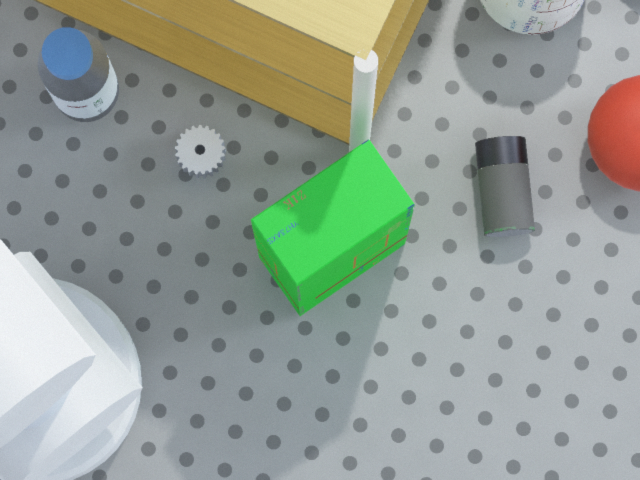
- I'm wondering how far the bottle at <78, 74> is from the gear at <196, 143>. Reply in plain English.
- Just about 0.12 m.
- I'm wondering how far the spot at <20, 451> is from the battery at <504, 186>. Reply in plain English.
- Just about 0.36 m.
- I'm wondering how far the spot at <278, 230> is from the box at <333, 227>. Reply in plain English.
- Just about 0.03 m.
